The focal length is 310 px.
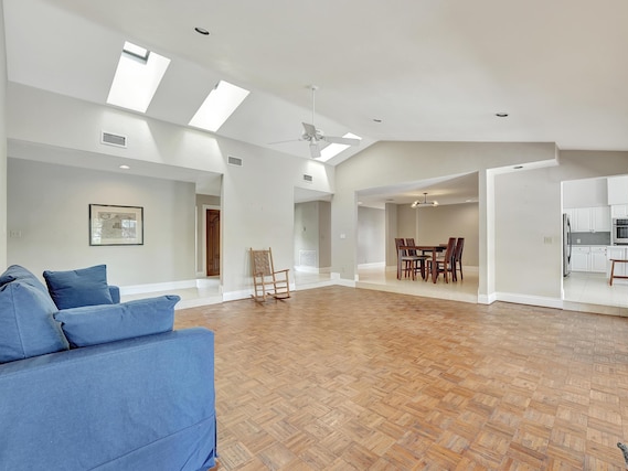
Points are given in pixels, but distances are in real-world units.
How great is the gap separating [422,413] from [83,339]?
1.98 meters

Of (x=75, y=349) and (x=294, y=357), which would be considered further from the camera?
(x=294, y=357)

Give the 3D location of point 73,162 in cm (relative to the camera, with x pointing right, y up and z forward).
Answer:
(-368, 112, 472)

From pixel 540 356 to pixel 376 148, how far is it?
4996 millimetres

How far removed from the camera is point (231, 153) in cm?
563

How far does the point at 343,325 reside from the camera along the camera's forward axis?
4076mm

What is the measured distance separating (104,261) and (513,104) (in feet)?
21.4

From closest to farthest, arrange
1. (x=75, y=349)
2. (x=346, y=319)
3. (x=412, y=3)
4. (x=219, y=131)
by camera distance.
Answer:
1. (x=75, y=349)
2. (x=412, y=3)
3. (x=346, y=319)
4. (x=219, y=131)

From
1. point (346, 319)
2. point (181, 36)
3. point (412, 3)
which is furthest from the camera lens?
point (346, 319)

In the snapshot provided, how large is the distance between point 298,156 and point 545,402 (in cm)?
578

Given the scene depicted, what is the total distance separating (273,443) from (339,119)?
4491mm

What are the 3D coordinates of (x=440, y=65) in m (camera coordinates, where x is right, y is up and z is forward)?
(1.10, 1.47, 2.64)

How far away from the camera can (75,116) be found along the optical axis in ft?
13.0

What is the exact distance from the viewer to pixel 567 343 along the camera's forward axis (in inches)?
132

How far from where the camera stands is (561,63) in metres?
2.26

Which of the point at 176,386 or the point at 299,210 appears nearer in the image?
the point at 176,386

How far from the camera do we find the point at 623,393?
2.28 meters

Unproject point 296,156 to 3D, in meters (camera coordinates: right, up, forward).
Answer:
(-0.38, 1.74, 6.72)

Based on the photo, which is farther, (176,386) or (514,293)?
(514,293)

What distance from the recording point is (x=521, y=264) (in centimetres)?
528

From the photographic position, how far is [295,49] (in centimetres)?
284

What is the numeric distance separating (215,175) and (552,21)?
5.02 metres

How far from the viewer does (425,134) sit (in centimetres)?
519
